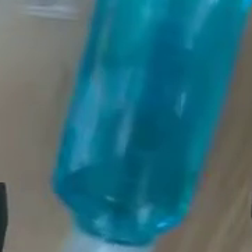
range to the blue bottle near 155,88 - 0.10m
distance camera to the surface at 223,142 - 0.12m
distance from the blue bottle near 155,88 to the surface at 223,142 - 0.03m
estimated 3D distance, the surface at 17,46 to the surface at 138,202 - 0.05m
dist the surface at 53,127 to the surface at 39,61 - 0.02m
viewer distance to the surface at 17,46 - 0.11m
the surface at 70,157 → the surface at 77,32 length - 0.03m
